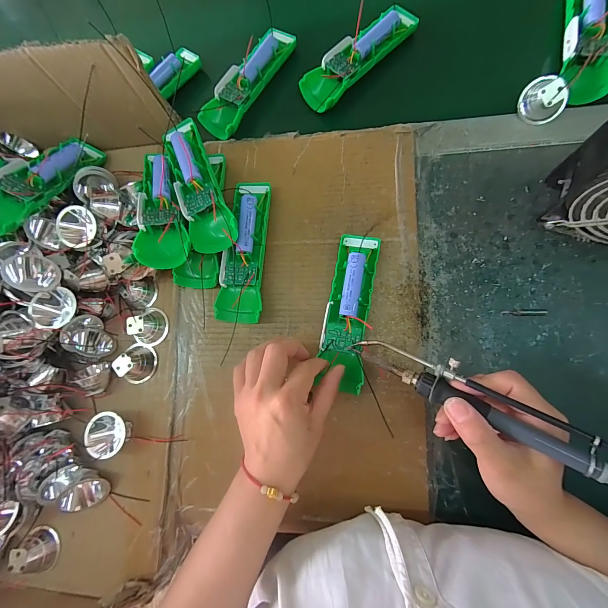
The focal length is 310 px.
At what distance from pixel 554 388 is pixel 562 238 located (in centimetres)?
14.9

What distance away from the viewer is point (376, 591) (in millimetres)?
198

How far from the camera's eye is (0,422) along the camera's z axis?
293 mm

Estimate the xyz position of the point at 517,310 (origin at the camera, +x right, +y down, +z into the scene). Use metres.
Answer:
(0.213, 0.006, 0.306)

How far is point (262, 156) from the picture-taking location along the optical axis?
36.9 centimetres

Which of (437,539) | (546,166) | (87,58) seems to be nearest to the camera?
(437,539)

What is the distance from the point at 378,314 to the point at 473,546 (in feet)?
0.655

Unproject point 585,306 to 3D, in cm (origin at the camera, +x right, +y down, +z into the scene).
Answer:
(27.3, 0.3, 29.8)

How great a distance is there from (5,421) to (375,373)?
36.5 centimetres

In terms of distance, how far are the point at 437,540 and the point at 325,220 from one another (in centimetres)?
31.0

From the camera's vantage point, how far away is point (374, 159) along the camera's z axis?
13.63 inches

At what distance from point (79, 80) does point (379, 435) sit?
0.460 metres

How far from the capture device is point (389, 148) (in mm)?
343

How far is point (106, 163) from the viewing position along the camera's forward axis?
391mm

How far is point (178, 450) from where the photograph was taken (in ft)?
1.074

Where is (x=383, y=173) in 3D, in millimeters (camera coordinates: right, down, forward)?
(89, -146, 343)

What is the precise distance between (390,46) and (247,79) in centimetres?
16.9

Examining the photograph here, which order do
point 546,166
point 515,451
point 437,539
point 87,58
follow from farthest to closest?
point 546,166 → point 87,58 → point 437,539 → point 515,451

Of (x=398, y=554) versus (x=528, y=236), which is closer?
(x=398, y=554)

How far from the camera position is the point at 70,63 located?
0.940 feet

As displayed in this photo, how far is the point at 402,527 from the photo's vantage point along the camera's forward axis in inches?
9.61

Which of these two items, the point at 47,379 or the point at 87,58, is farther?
the point at 47,379
